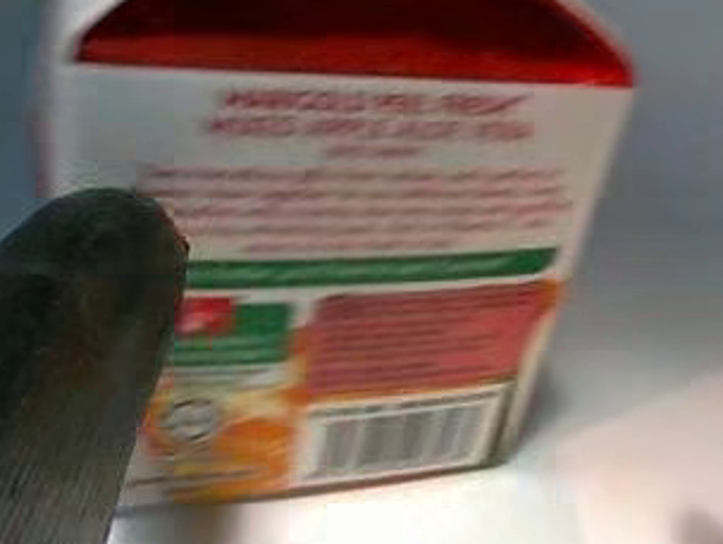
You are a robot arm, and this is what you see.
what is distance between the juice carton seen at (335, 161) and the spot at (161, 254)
approximately 2.2 cm
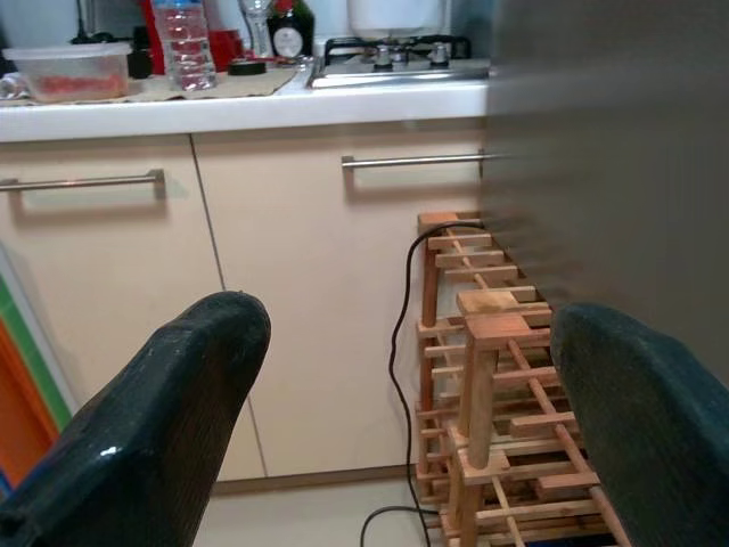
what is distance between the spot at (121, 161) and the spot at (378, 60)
approximately 35.6 cm
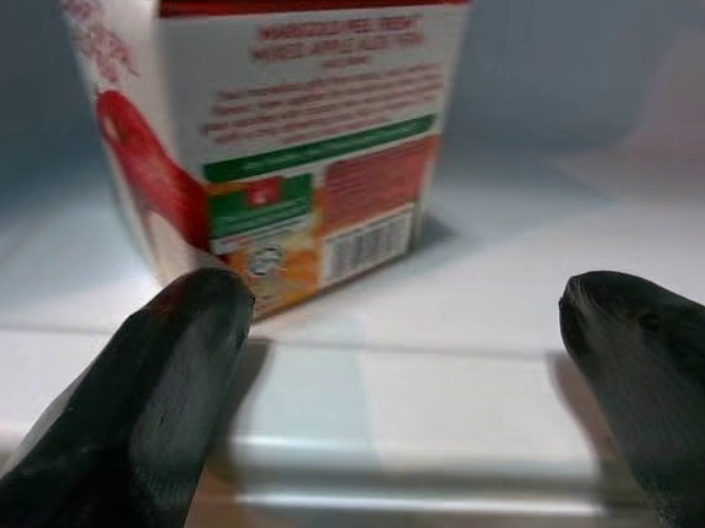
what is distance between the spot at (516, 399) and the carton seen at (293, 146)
approximately 7.4 cm
